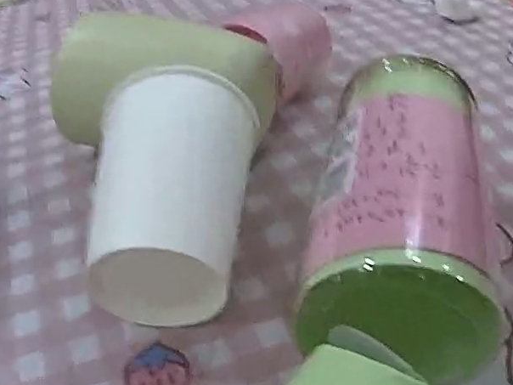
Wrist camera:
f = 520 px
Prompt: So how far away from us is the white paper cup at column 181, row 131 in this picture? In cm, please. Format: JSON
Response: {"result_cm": 19.1}

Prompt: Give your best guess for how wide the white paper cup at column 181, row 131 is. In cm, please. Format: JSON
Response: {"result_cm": 5.7}

